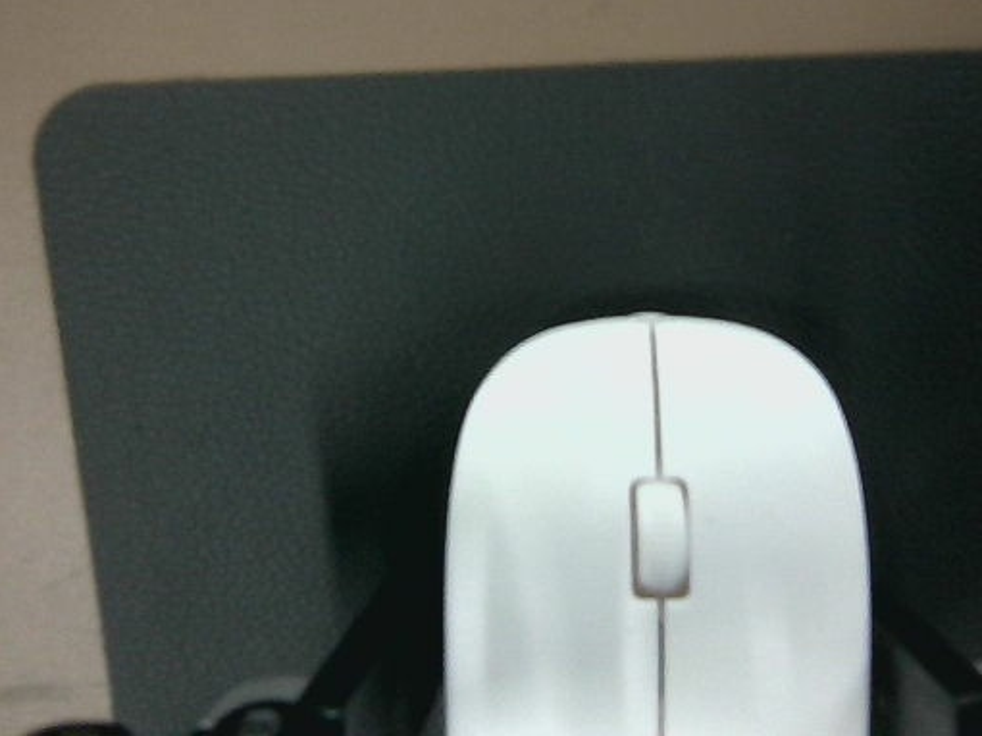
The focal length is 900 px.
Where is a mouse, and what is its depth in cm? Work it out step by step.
Pixel: (655, 548)
Edges: (447, 525), (865, 525)
Size in pixels = 865 - 447 = 418 px
Real size ≈ 5.7 cm
Distance = focal length · real size / size in pixels = 900 · 5.7 / 418 = 12.3 cm
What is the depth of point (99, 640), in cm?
14.7
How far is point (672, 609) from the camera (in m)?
0.120
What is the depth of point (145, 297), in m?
0.138
